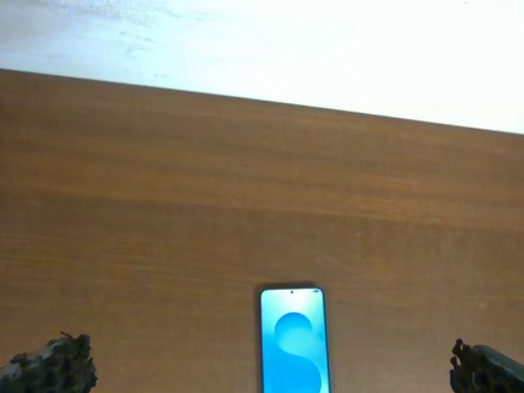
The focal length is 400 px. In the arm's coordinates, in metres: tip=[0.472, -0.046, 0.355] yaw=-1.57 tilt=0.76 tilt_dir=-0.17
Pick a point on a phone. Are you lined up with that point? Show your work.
Phone: pixel (296, 367)
Where the gripper would land, going straight down: (224, 345)
Offset right in the image ≈ 0.079 m
Offset up in the image ≈ -0.023 m
Image right, in the arm's axes = (cos(yaw), sin(yaw)) = (cos(-1.57), sin(-1.57)) = (0.001, -1.000)
Image up, in the arm's axes = (-sin(yaw), cos(yaw)) = (1.000, 0.001)
Move = offset right × image right + offset up × image up = 0.079 × (0.001, -1.000) + (-0.023) × (1.000, 0.001) = (-0.023, -0.079) m
Target = tip + move = (0.472, -0.046) + (-0.023, -0.079) = (0.449, -0.125) m
Length of the move = √((-0.023)² + (-0.079)²) = 0.082 m
Lined up (within 0.02 m)? 0.082 ≥ 0.02, so no
